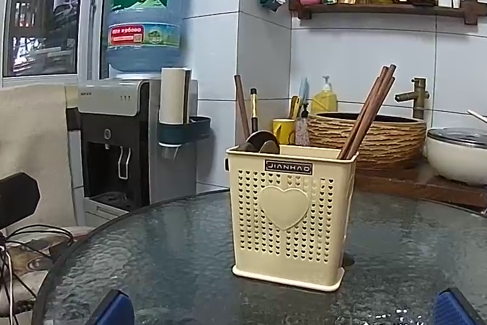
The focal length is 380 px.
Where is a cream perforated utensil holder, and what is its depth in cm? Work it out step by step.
Position in the image: (290, 200)
Edge pixels: (232, 210), (347, 221)
Apparent span = √((347 - 232)² + (221 - 210)²) = 116 px
Real span ≈ 13.3 cm
Distance from the camera = focal length × real span / apparent span = 380 × 13.3 / 116 = 43.6 cm
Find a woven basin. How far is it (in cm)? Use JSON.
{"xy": [396, 139], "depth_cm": 103.7}
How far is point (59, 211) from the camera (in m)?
1.163
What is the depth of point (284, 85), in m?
1.508
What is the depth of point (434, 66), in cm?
128.6
